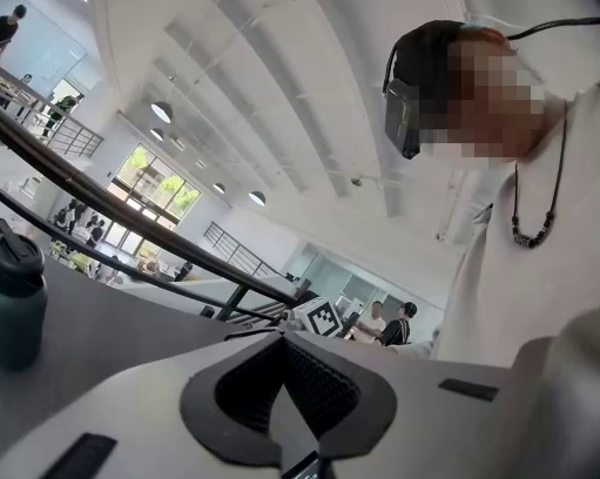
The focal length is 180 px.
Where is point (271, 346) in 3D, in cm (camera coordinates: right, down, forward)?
(-1.6, 6.3, 9.2)

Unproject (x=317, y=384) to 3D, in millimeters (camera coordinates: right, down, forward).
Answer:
(10, 73, 74)

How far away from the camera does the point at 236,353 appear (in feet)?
0.251

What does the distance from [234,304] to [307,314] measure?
0.787 m

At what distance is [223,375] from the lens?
0.059 metres

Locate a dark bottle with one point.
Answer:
[12, 303]

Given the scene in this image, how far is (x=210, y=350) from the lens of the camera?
7.5 centimetres

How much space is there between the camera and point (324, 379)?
0.070m

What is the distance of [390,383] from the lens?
0.056 m

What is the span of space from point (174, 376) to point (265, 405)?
0.061 meters

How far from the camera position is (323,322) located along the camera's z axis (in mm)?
285

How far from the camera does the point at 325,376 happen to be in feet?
0.230

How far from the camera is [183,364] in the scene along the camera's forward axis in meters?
0.060

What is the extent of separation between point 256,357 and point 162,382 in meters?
0.047
